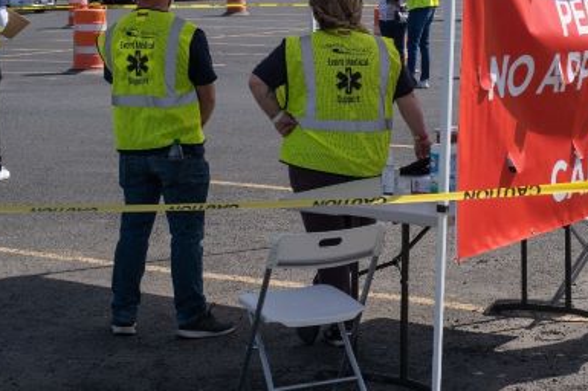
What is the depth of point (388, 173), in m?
6.76
